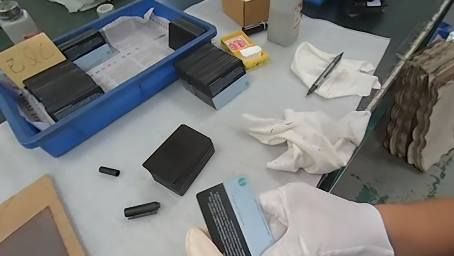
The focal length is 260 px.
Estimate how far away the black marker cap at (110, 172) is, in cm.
38.4
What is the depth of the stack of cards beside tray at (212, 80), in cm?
46.8
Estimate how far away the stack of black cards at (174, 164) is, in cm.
36.8
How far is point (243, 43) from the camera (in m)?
0.522
